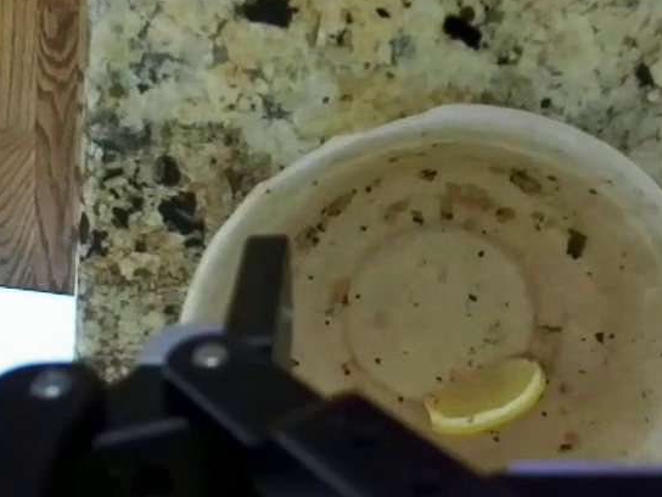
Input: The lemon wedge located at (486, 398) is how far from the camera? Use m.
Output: Roughly 0.388 m from the viewpoint.
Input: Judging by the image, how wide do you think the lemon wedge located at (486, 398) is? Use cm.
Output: Best guess: 2.7 cm.
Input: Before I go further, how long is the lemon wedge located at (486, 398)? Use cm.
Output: Estimated 5.3 cm.
